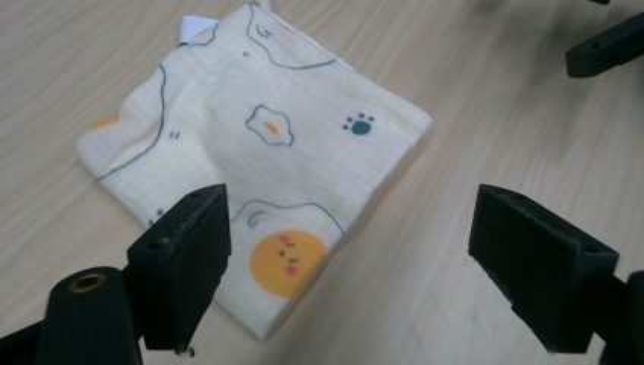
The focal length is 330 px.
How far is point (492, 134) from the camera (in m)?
0.207
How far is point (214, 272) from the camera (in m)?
0.085
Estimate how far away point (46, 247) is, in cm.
16.6
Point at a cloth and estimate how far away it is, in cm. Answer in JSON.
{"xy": [254, 116], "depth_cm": 18.8}
